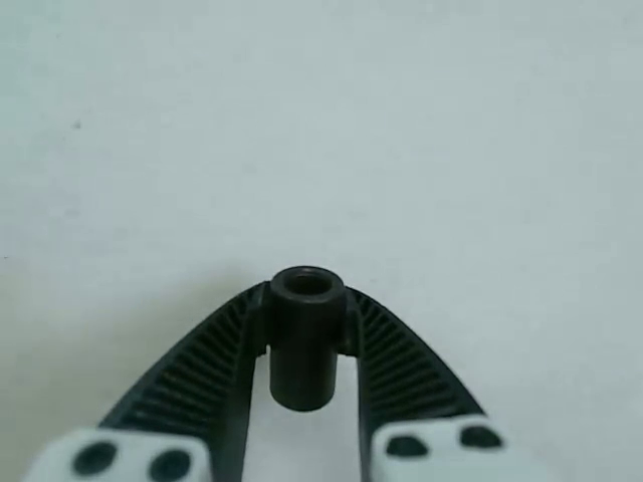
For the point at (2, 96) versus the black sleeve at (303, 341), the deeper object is the point at (2, 96).
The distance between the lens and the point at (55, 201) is 0.15 metres.
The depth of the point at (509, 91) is 0.18 metres.
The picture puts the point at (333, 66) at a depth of 0.17 metres.
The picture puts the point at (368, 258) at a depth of 0.17 metres.
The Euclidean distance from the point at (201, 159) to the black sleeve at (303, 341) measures 0.08 metres.
